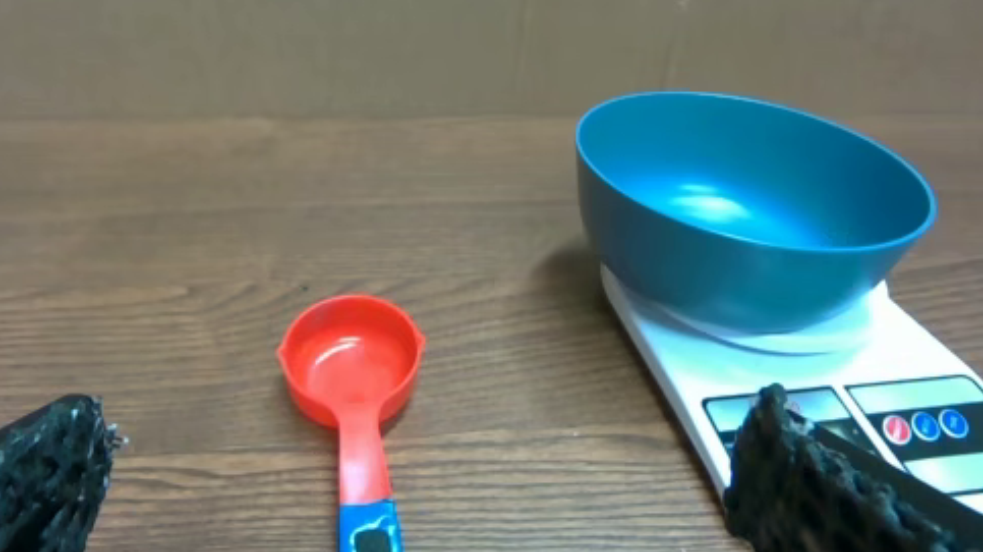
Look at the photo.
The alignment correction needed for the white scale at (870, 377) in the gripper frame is 21 cm right and 14 cm down.
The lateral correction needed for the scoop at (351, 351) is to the left.
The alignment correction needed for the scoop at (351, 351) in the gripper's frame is 4 cm left and 14 cm down.
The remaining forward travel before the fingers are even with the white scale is 17 cm.
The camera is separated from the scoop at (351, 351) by 33 cm.
